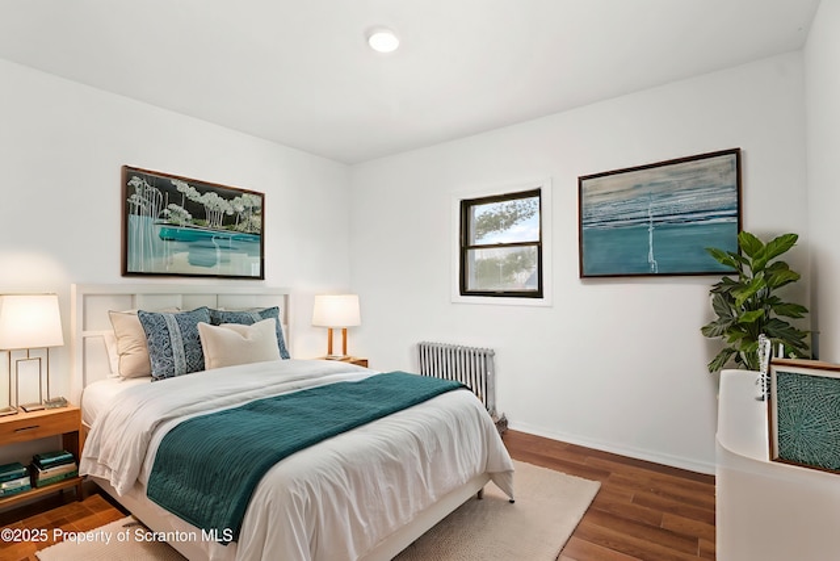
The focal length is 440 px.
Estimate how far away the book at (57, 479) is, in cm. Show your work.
Opposite edges: (33, 480), (77, 476)
Actual span: about 26.2 cm
Span in the image = sqrt((77 - 33)^2 + (480 - 476)^2) = 44 px
Distance from the camera = focal length * actual span / span in the image = 440 * 26.2 / 44 = 262.0 cm
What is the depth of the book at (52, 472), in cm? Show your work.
Opposite edges: (33, 473), (77, 469)
Actual span: about 26.2 cm
Span in the image = sqrt((77 - 33)^2 + (473 - 469)^2) = 44 px
Distance from the camera = focal length * actual span / span in the image = 440 * 26.2 / 44 = 262.0 cm
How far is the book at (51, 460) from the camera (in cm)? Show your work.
Opposite edges: (32, 462), (73, 455)
Actual span: about 25.3 cm
Span in the image = sqrt((73 - 32)^2 + (462 - 455)^2) = 42 px
Distance from the camera = focal length * actual span / span in the image = 440 * 25.3 / 42 = 265.0 cm
